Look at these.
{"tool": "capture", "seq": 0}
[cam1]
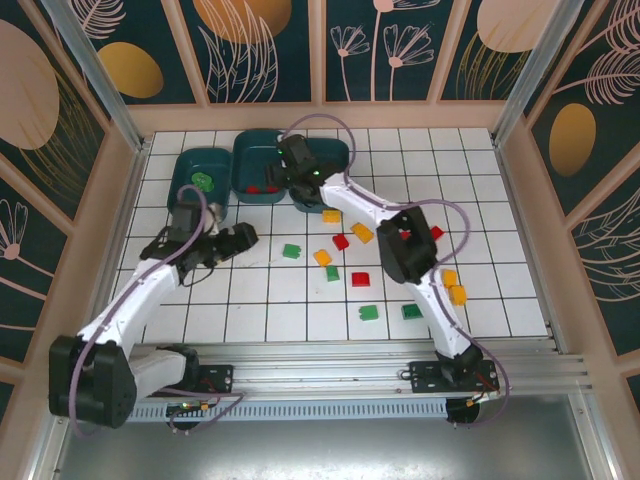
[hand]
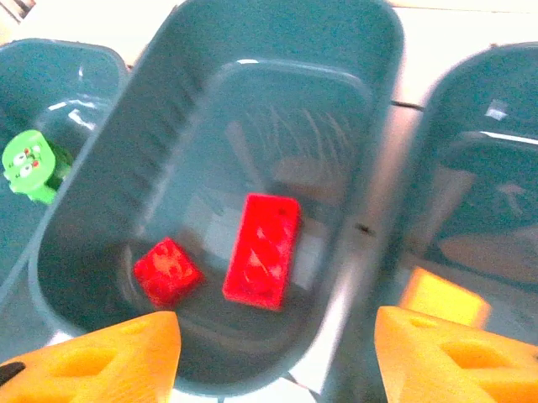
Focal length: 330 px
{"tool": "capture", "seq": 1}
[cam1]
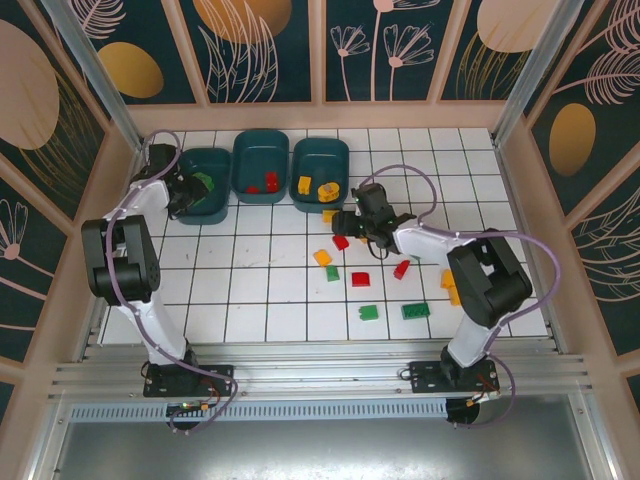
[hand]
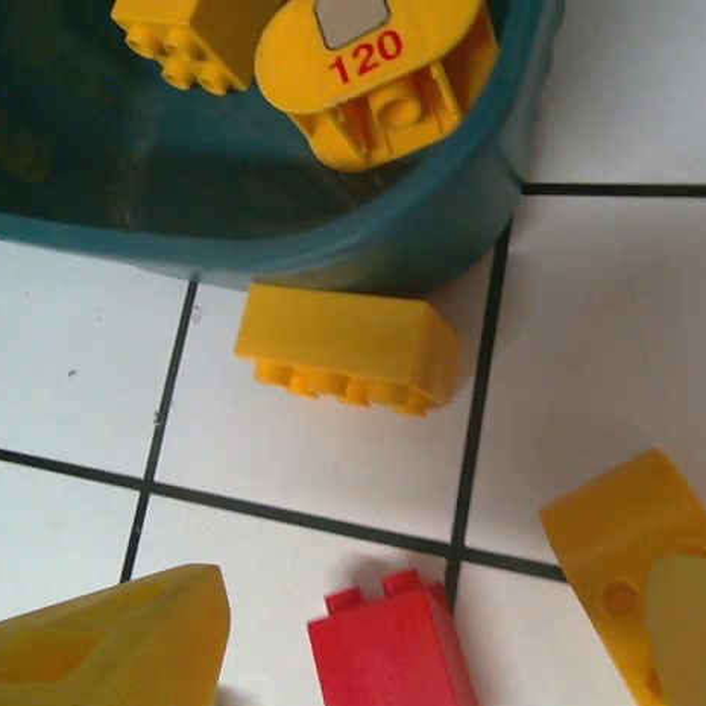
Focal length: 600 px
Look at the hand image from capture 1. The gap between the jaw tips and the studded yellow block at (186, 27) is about 17 cm.
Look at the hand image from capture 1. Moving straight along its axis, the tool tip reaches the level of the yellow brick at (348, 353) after 6 cm.
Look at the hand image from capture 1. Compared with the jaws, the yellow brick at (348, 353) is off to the left.
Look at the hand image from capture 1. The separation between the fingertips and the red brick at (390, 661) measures 6 cm.
